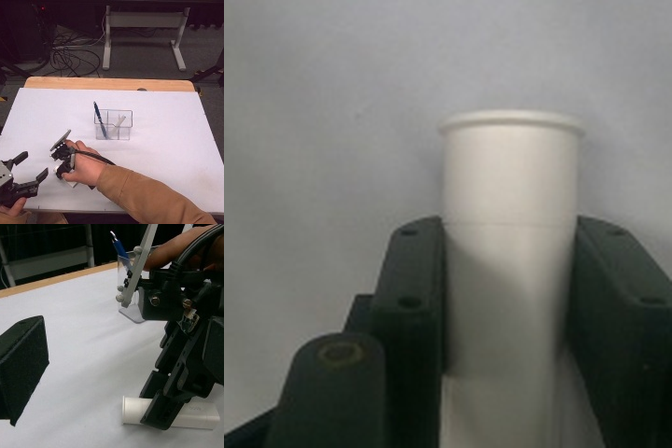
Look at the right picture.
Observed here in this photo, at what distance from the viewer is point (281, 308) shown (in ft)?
0.420

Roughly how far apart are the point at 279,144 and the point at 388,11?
4.0cm

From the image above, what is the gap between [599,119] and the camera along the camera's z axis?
11.1 cm

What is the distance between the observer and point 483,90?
118 mm

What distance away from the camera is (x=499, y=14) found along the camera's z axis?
11.8 cm

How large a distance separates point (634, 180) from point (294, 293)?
0.078 metres

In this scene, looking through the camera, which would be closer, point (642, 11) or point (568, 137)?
point (568, 137)

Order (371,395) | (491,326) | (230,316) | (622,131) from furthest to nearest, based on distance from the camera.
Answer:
(230,316) > (622,131) > (491,326) > (371,395)

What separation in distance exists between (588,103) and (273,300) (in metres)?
0.082

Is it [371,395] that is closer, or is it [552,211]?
[371,395]

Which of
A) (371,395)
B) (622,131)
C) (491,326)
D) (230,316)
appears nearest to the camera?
(371,395)

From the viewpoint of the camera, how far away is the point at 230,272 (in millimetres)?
132

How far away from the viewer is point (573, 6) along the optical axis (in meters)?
0.114

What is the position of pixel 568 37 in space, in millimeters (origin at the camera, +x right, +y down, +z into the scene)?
(25, -38, 114)

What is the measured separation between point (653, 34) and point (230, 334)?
0.373 feet

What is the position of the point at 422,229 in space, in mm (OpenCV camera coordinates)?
(-4, 1, 91)

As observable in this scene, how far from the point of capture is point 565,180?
0.278 feet

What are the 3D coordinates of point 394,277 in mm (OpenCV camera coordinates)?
(-7, 7, 77)

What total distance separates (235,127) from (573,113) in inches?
3.13

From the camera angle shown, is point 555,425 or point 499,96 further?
point 499,96

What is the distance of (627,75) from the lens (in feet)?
0.361

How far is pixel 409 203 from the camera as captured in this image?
121mm

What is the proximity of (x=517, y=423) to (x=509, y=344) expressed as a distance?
12 millimetres
